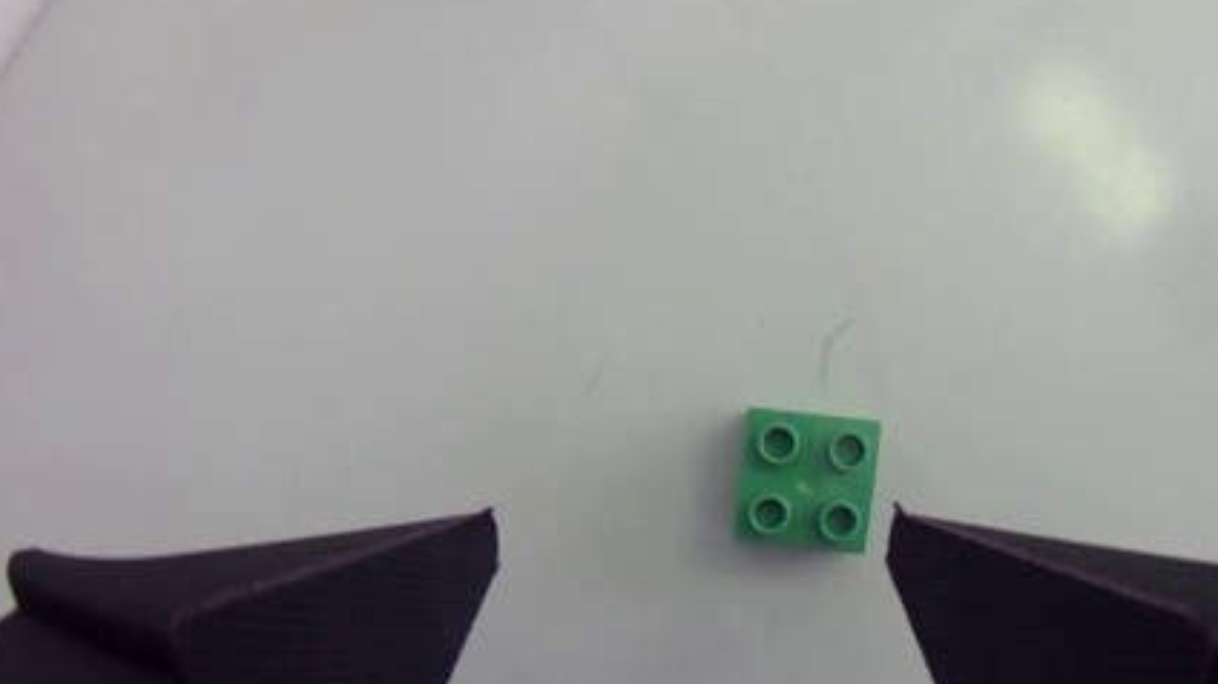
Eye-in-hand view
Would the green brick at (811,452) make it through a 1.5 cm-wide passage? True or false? False
